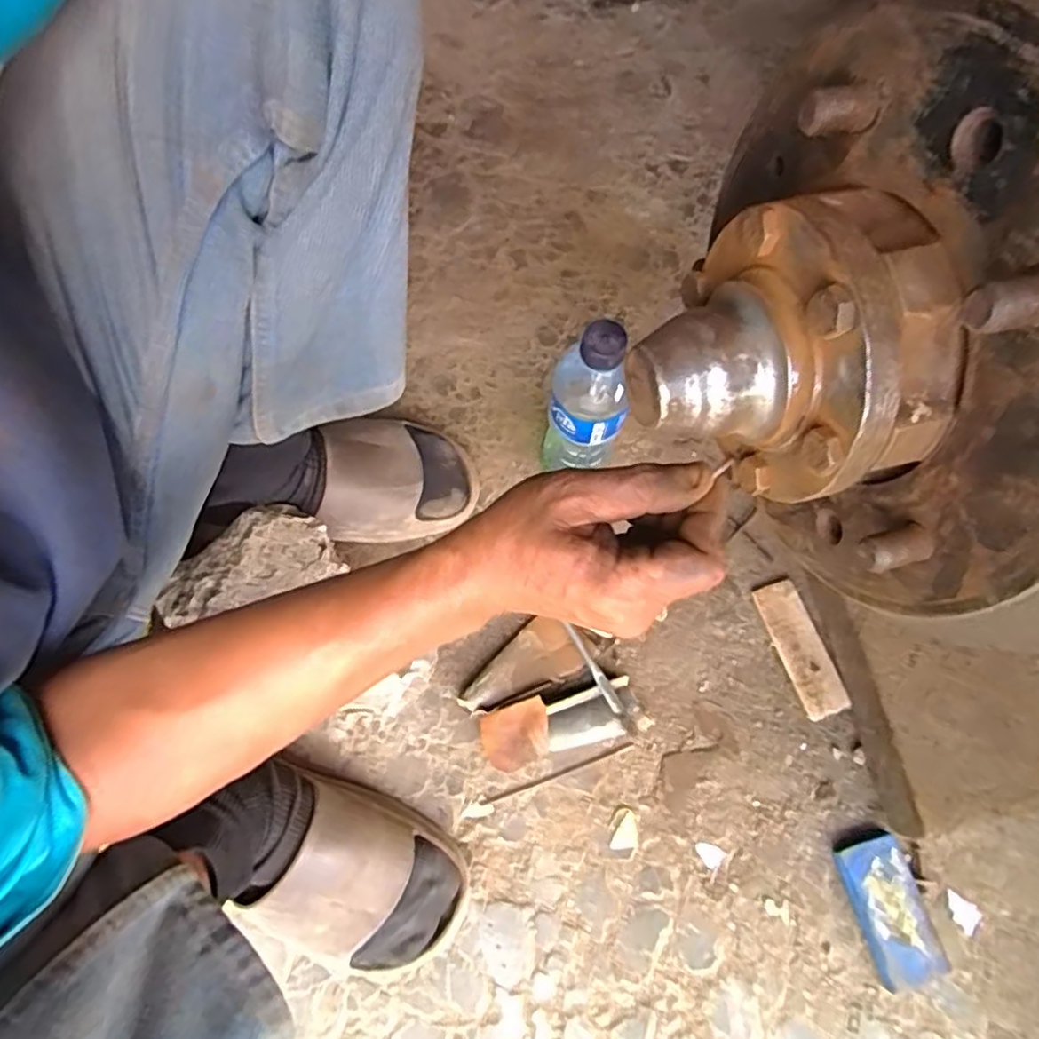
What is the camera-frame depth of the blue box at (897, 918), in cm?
55.7
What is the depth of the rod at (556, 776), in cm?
58.4
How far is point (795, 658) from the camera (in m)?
0.629
